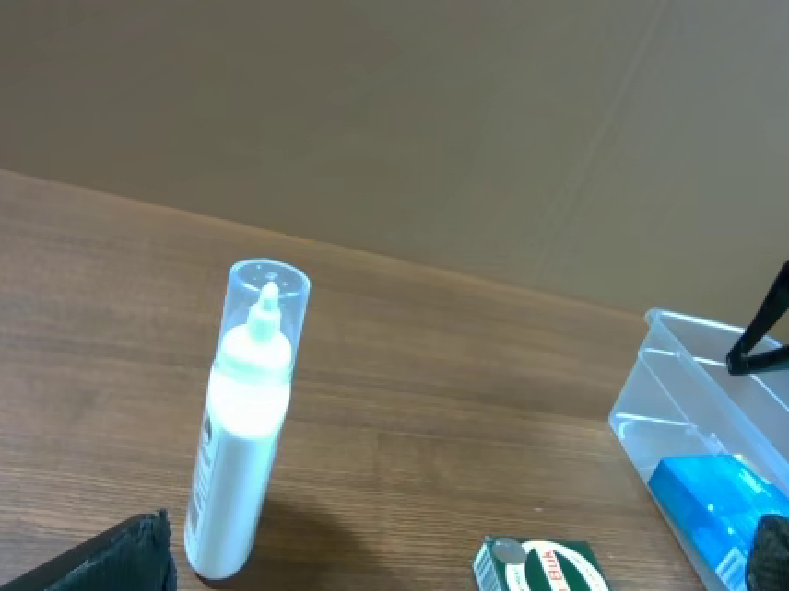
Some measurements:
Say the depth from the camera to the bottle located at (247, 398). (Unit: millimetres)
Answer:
218
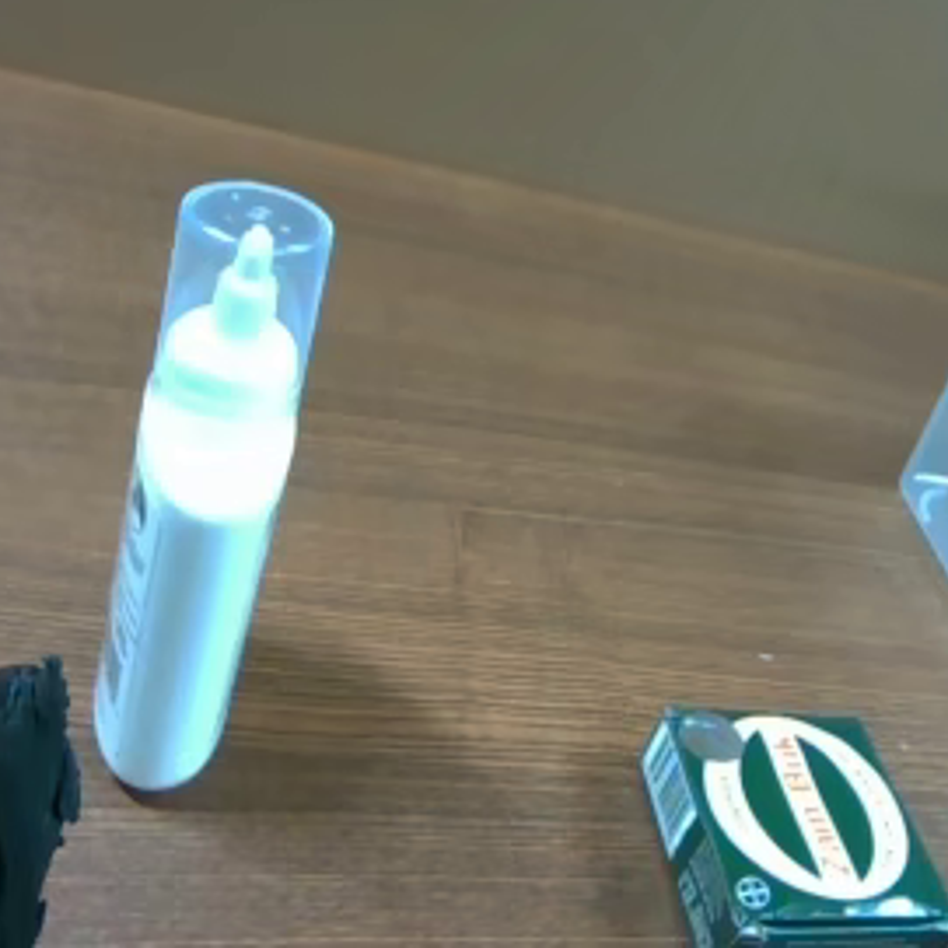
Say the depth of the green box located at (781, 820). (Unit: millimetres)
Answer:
282
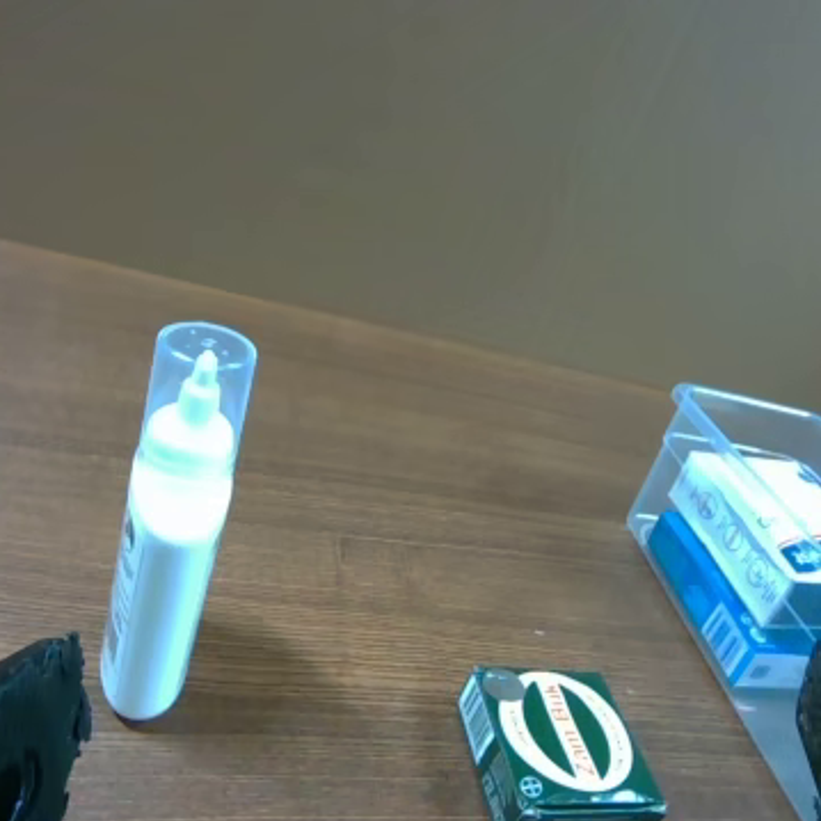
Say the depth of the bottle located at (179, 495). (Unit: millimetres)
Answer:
218
